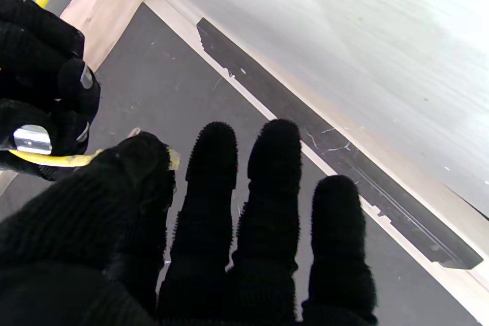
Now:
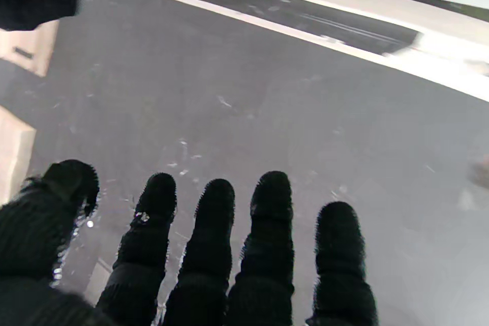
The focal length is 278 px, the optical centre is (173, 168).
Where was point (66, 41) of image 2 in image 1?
[113, 72]
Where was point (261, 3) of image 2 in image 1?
[320, 137]
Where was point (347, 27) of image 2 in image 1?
[405, 211]
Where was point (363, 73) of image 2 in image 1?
[400, 264]
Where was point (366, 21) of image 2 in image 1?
[425, 213]
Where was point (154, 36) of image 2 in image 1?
[199, 112]
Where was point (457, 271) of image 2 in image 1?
out of view
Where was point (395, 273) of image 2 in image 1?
out of view
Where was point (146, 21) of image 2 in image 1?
[198, 94]
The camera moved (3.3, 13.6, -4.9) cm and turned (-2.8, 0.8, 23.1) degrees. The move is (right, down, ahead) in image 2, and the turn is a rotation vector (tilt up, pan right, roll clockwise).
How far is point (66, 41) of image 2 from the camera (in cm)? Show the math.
Match in image 1: (113, 72)
Lens distortion: small
Corrected for the turn = (113, 72) rotated by (2.8, -0.8, -23.1) degrees = (72, 89)
Disparity in y = 89 - 41 = 48 px
Pixels from centre = 89 - 168 = -79 px
Depth = (focal length · move down - pixels from centre · move ahead) / disparity = (278 · 13.6 - (-79) · (-4.9)) / 48 = (3780.8 - 387.1) / 48 = 3393.7 / 48 = 70.7 cm
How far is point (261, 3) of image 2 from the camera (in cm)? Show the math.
Match in image 1: (320, 137)
Lens distortion: small
Corrected for the turn = (320, 137) rotated by (2.8, -0.8, -23.1) degrees = (290, 69)
Disparity in y = 69 - 3 = 66 px
Pixels from centre = 69 - 168 = -99 px
Depth = (focal length · move down - pixels from centre · move ahead) / disparity = (278 · 13.6 - (-99) · (-4.9)) / 66 = (3780.8 - 485.1) / 66 = 3295.7 / 66 = 49.9 cm
